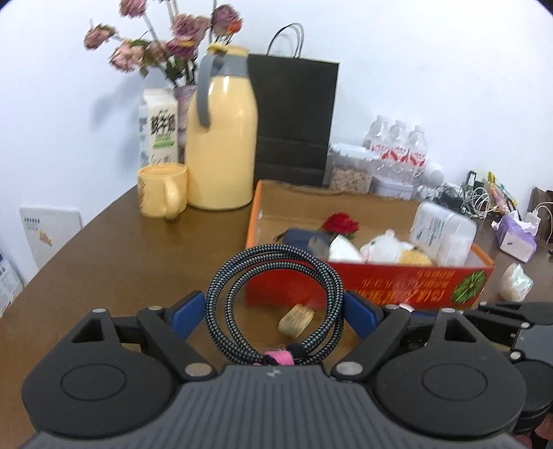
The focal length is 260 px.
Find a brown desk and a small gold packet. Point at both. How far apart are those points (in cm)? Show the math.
Brown desk: pixel (104, 249), depth ≈ 32.5 cm
Small gold packet: pixel (296, 319), depth ≈ 24.2 cm
Difference across the image ≈ 28.3 cm
Depth difference = 32.5 − 24.2 = 8.3 cm
Distance = √(difference across the image² + depth difference²) = √(28.3² + 8.3²) = 29.5 cm
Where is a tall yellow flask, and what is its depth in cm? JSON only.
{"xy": [223, 138], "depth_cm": 42.3}
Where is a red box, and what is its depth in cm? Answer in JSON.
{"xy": [397, 283], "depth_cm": 25.0}
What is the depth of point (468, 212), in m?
0.665
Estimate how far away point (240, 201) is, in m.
0.490
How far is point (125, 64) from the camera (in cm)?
36.0
